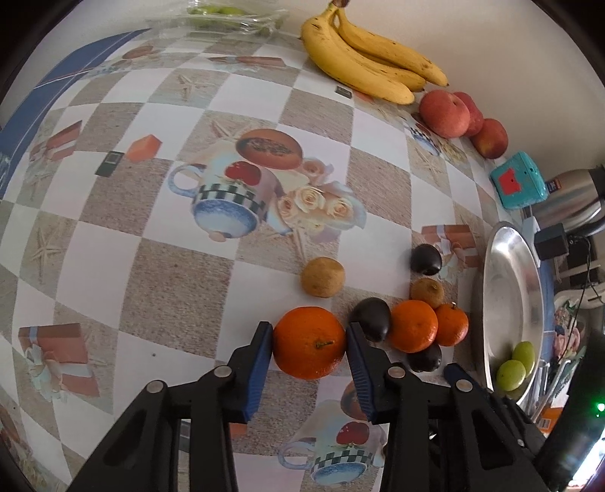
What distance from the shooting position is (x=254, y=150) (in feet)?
0.52

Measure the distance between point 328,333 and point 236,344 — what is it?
0.187 ft

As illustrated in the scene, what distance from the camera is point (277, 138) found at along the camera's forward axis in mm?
166

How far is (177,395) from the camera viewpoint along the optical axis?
65 mm

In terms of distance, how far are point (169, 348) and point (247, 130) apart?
0.552 feet

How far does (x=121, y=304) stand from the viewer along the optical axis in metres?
0.11

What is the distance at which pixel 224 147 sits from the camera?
0.15 metres

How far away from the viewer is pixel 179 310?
12.2cm

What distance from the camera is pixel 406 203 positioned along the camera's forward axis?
0.627 ft

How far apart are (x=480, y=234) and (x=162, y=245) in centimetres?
32.0

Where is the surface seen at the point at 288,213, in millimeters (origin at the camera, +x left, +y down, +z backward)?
(12, -36, -156)

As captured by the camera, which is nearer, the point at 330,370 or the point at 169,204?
the point at 330,370

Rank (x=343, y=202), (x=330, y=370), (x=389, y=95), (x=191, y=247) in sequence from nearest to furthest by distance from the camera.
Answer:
(x=330, y=370)
(x=191, y=247)
(x=343, y=202)
(x=389, y=95)

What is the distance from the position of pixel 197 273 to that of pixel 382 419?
123mm

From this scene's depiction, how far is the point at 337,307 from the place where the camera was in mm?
152

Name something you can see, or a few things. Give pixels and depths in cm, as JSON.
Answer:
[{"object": "tablecloth", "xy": [151, 265], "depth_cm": 12.1}, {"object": "orange", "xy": [309, 342], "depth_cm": 10.6}]

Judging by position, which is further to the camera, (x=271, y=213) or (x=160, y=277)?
(x=271, y=213)

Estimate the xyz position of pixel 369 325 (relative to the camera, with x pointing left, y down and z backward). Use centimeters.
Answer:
(-3.9, 3.6, -13.6)
